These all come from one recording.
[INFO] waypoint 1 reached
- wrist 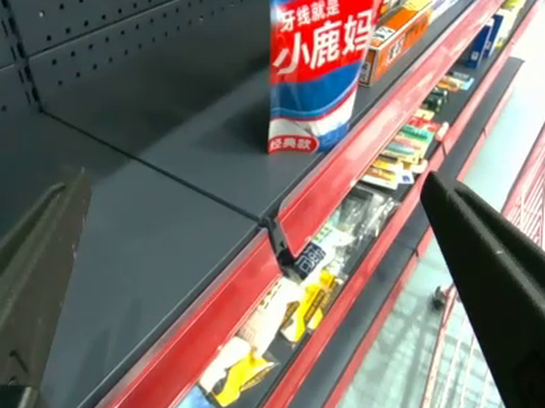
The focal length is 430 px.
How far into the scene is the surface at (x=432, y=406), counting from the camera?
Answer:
1.160 m
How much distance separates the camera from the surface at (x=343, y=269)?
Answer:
0.835 m
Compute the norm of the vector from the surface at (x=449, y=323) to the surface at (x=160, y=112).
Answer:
1.187 m
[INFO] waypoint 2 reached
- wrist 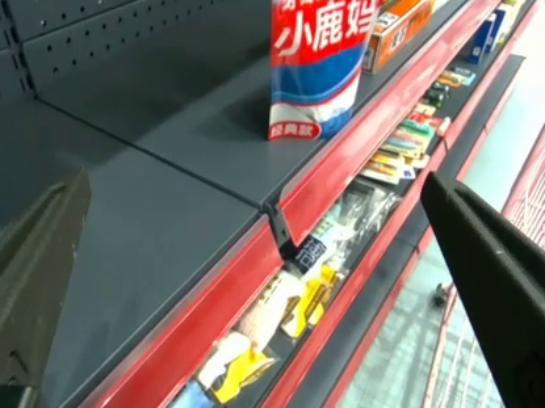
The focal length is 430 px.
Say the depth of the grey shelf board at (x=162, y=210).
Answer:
0.321 m
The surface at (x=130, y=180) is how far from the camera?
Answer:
0.347 m
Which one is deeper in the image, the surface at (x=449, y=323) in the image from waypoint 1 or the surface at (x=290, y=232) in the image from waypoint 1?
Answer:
the surface at (x=449, y=323) in the image from waypoint 1
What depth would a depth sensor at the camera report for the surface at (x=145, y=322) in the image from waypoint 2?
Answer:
0.252 m
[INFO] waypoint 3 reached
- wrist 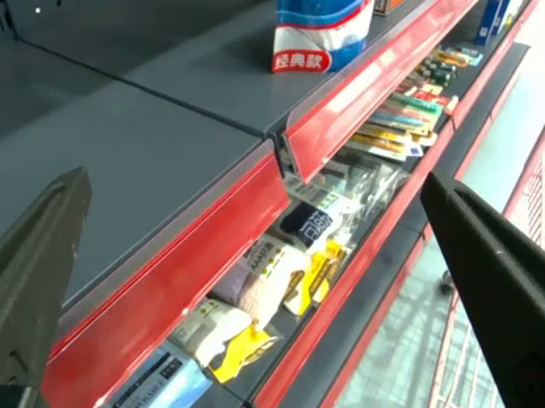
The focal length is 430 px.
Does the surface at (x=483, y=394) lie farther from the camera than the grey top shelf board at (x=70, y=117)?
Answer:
yes
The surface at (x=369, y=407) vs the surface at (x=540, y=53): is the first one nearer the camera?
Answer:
yes
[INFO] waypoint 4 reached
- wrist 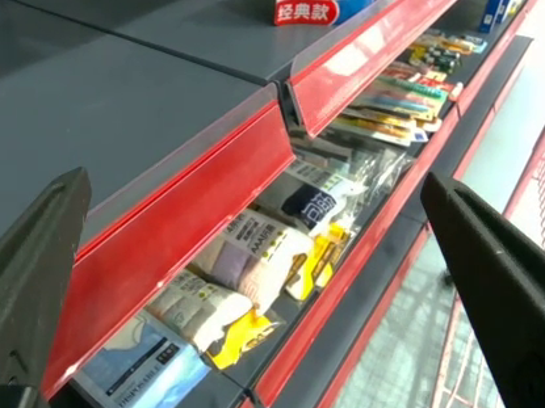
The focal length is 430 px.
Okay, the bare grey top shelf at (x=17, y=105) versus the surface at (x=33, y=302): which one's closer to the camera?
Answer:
the surface at (x=33, y=302)
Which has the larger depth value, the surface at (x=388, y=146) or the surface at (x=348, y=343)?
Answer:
the surface at (x=348, y=343)
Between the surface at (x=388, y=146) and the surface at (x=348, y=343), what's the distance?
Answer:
0.460 m
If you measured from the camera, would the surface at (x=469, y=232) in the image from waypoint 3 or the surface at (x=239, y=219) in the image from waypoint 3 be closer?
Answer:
the surface at (x=469, y=232) in the image from waypoint 3
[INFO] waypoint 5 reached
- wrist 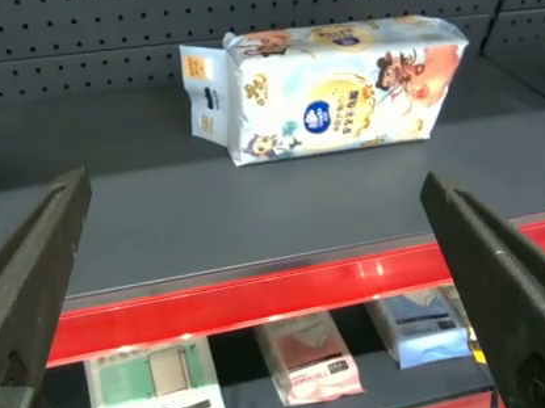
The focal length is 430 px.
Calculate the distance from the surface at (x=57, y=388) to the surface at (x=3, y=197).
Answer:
0.408 m
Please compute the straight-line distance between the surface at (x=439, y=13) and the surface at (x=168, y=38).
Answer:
0.347 m
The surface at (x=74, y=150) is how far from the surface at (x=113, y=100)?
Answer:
0.100 m
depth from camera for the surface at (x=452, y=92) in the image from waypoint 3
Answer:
1.185 m
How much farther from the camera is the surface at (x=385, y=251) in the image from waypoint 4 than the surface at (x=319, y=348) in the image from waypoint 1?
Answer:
0.461 m
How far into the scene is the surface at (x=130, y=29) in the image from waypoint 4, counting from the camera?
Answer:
0.318 m
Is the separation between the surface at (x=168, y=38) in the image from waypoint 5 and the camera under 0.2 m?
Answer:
no
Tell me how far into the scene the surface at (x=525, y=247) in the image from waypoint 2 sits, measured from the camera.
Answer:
0.101 m
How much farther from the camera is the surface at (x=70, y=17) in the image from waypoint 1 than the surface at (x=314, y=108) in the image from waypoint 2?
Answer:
0.098 m
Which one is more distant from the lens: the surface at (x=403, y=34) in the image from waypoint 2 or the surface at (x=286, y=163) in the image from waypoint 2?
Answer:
the surface at (x=403, y=34) in the image from waypoint 2
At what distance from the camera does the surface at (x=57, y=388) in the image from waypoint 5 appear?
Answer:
0.641 m
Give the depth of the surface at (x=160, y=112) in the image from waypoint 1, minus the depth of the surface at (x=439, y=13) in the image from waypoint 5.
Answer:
-0.127 m
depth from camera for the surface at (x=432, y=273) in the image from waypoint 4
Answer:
1.345 m
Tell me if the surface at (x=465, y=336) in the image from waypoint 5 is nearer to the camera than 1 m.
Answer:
yes
